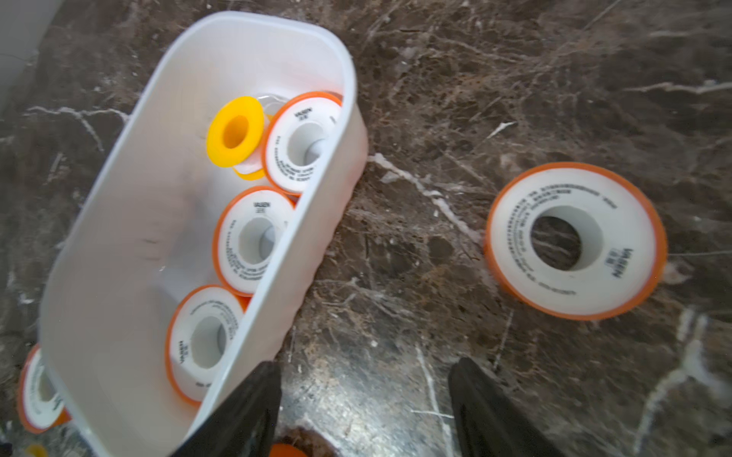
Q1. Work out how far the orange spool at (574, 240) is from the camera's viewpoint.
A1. approx. 0.144 m

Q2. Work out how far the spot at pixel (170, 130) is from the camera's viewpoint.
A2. approx. 0.199 m

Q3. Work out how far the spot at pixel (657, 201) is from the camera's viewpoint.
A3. approx. 0.136 m

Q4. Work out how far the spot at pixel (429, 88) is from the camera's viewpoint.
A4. approx. 0.189 m

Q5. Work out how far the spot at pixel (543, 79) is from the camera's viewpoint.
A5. approx. 0.166 m

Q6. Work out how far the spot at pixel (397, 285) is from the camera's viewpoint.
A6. approx. 0.168 m

